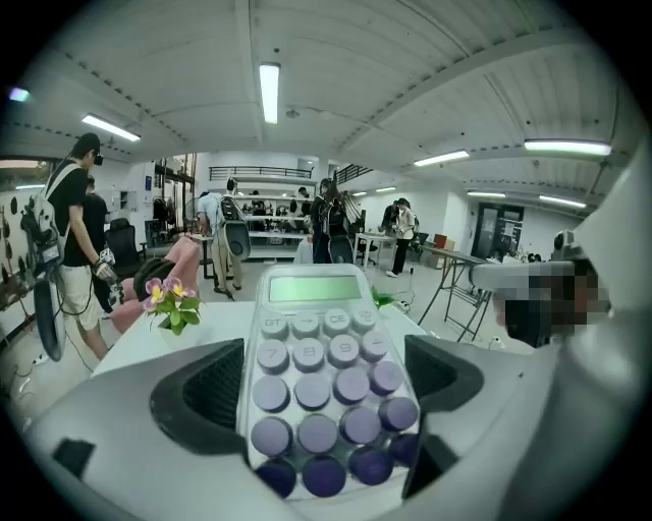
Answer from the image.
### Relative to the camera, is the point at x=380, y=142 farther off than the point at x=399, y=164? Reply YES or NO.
NO

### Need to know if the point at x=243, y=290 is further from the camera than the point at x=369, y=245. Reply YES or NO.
NO

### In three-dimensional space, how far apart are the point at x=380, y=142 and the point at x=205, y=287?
Measured in 3D, the distance from the point at x=380, y=142 to the point at x=205, y=287 is 4.41 metres.

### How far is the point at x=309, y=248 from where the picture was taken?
The camera is separated from the point at x=309, y=248 by 2.27 metres.

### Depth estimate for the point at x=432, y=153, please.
In camera coordinates, the point at x=432, y=153 has a depth of 2.63 metres.

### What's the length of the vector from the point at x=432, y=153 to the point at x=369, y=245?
The point at x=432, y=153 and the point at x=369, y=245 sit about 2.68 metres from each other.

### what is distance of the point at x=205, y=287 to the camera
The distance from the camera to the point at x=205, y=287 is 2.01 metres.

